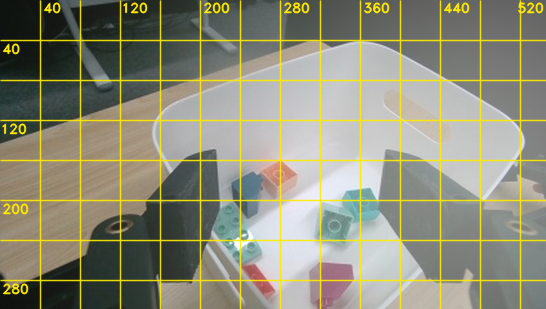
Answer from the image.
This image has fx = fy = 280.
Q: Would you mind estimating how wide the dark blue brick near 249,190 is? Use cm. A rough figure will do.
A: 3 centimeters
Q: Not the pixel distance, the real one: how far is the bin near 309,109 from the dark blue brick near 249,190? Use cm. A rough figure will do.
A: 12 centimeters
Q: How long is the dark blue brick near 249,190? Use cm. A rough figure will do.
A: 4 centimeters
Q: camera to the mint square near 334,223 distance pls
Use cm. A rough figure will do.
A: 30 centimeters
